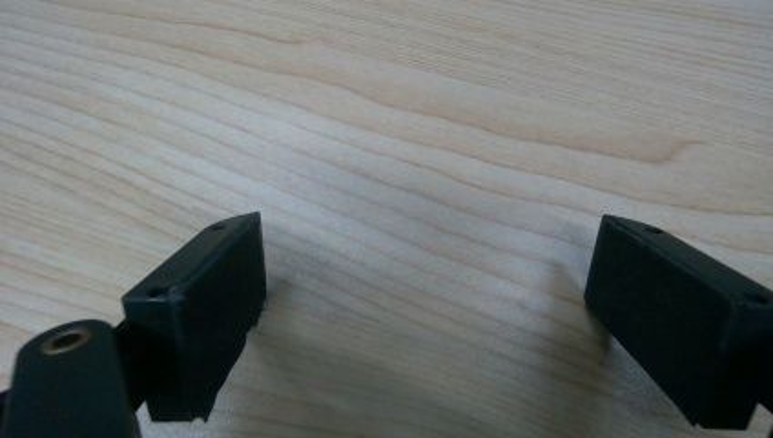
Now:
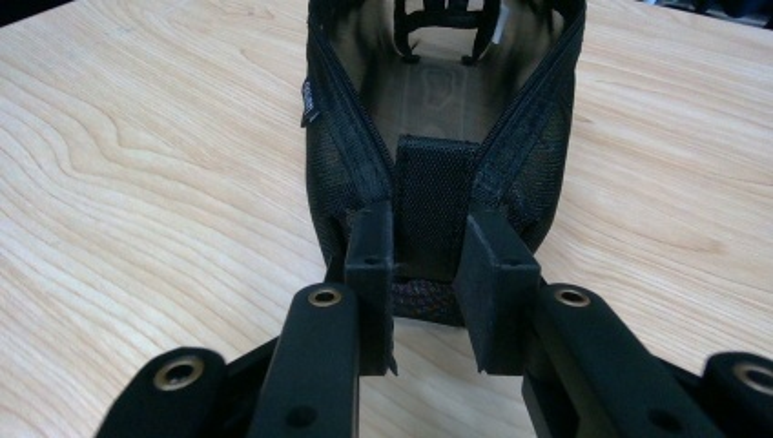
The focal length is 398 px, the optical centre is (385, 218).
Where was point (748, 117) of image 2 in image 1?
out of view
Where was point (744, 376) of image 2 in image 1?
on the gripper
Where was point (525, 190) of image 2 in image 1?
out of view
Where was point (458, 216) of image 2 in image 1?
out of view
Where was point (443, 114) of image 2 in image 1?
out of view
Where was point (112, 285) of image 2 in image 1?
out of view
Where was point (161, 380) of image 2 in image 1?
on the gripper
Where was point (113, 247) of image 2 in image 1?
out of view
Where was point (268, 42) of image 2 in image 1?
out of view
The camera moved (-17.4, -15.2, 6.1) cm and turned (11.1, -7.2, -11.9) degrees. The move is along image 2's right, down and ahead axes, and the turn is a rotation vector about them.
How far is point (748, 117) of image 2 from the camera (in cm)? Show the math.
Same point in image 1: out of view, so can't triangulate
Depth ≈ 23.6 cm
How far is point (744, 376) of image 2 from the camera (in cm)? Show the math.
Same point in image 1: it moves with the camera, so can't triangulate
Depth ≈ 5.6 cm
